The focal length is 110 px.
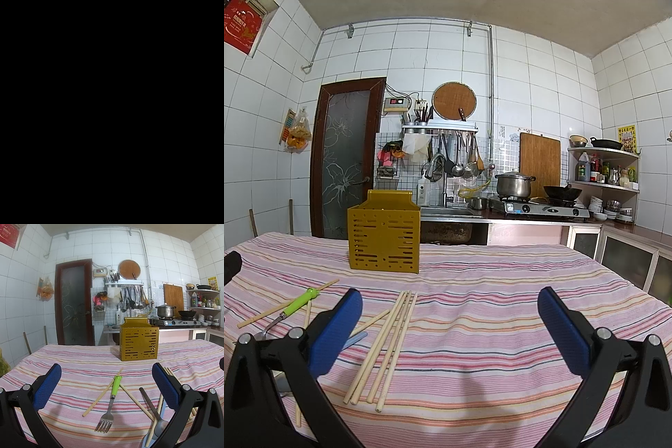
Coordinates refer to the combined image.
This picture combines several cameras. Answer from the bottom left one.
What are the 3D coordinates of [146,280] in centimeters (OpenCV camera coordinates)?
(56.9, -91.2, 158.9)

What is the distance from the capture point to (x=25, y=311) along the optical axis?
1148mm

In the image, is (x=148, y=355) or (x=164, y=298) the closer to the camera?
(x=148, y=355)

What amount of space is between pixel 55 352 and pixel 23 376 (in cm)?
24.1

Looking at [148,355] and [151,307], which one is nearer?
[148,355]

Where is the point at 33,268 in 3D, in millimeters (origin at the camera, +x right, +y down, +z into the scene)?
(-1208, -1053, 1144)

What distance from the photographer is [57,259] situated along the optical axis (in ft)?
4.736

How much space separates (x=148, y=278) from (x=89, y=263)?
100.5cm

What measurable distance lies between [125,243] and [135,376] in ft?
6.899

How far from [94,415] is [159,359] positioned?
331mm

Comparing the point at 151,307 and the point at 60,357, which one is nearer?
the point at 60,357

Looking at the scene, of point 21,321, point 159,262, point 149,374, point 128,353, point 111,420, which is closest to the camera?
point 111,420

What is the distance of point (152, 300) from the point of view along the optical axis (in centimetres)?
161.2

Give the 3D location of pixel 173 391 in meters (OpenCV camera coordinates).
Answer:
(0.045, 0.040, 0.064)

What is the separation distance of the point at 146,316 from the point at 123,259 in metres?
1.045

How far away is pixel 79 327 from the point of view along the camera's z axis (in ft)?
5.677

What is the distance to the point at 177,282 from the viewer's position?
1.608m

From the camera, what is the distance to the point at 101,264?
1.515 m

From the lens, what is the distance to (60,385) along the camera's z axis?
0.827 feet

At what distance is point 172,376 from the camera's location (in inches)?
3.05

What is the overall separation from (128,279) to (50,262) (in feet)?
4.757

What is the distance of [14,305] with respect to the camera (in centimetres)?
89.9

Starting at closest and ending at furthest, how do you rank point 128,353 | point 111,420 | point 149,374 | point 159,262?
point 111,420, point 149,374, point 128,353, point 159,262
